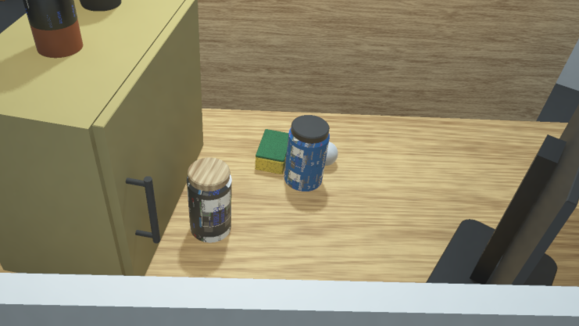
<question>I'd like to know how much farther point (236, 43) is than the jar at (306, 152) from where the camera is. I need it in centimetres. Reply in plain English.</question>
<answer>The difference in camera distance, point (236, 43) minus the jar at (306, 152), is 45.2 centimeters.</answer>
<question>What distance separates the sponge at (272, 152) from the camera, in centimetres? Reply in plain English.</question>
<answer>By my estimate, the sponge at (272, 152) is 98.8 centimeters from the camera.</answer>
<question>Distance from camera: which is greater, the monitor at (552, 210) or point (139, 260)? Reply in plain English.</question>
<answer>Between point (139, 260) and the monitor at (552, 210), the one that lies farther from the camera is point (139, 260).</answer>
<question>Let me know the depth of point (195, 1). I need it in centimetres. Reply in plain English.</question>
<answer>Point (195, 1) has a depth from the camera of 82.1 centimeters.</answer>
